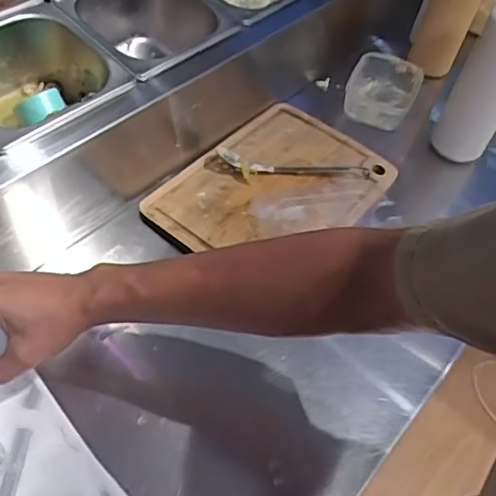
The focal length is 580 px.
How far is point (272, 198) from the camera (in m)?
0.714
